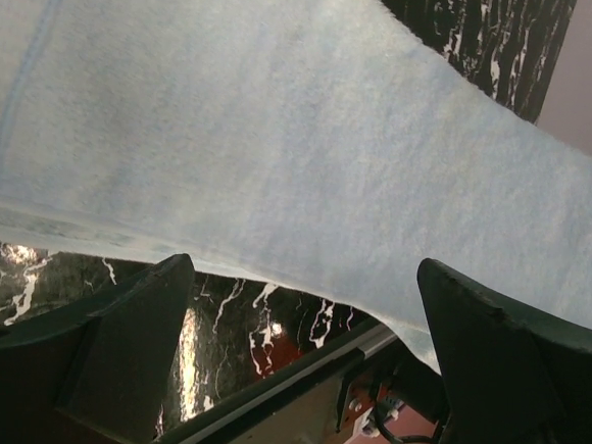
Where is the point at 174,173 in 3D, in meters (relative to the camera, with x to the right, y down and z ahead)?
(-0.056, -0.022, 0.184)

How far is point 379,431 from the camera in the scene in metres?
0.469

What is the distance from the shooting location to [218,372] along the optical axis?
257 mm

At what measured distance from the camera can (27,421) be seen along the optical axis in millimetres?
66

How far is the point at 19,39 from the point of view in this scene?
13.1 cm

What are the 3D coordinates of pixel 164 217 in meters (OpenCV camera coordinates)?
(-0.061, -0.002, 0.187)

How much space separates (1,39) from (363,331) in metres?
0.337

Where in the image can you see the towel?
(289,144)

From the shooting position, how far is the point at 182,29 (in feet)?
0.537

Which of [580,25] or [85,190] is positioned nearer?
[85,190]

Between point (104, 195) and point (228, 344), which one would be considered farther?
point (228, 344)

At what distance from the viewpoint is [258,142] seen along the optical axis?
203mm

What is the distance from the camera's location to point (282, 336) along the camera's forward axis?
0.952ft

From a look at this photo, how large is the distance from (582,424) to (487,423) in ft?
0.114

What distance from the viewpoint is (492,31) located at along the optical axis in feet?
1.118

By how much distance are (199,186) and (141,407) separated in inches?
4.28

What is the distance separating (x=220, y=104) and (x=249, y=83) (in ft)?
0.059

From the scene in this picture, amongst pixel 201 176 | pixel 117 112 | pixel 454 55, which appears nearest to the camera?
pixel 117 112
